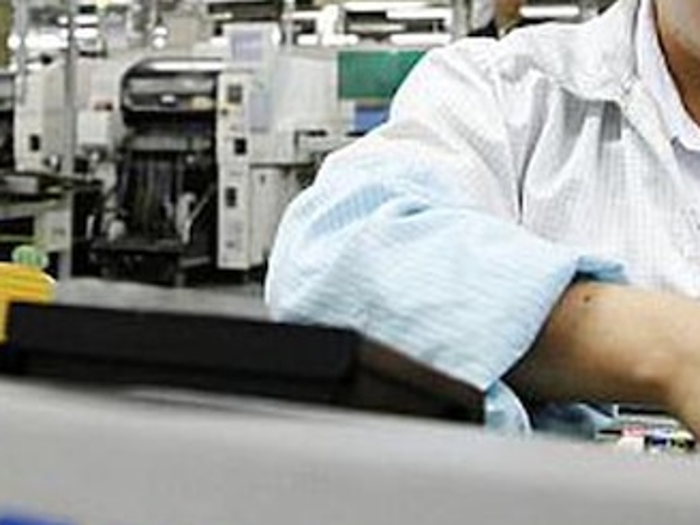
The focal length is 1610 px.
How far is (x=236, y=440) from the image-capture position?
1.36 feet

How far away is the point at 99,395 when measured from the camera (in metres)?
0.47

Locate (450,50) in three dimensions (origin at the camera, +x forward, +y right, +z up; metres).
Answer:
(1.25, 0.08, 0.16)

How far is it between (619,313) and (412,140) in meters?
0.35

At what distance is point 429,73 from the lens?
1210 millimetres

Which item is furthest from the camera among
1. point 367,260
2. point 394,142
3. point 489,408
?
point 394,142

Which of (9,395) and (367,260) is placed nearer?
(9,395)

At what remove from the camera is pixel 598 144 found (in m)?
1.20

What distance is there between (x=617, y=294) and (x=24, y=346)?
13.1 inches

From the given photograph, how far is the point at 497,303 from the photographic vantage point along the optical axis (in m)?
0.79

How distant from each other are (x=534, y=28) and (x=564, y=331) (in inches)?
21.6

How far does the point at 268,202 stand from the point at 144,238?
2.18 ft

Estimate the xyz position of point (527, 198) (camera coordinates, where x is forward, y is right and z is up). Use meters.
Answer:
(1.19, 0.13, 0.05)

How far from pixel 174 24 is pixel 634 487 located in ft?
28.5

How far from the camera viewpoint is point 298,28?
1364 centimetres

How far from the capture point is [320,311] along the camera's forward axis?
0.88m

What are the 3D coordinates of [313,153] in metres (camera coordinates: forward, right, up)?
(6.87, -0.16, 0.47)

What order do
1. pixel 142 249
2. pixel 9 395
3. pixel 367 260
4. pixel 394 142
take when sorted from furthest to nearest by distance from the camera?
pixel 142 249 → pixel 394 142 → pixel 367 260 → pixel 9 395

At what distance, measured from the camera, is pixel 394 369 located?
1.74 feet

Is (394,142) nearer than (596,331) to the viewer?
No

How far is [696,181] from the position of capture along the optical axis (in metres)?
1.20

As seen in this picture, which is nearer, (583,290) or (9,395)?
(9,395)

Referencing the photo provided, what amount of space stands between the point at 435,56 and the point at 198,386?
75 centimetres
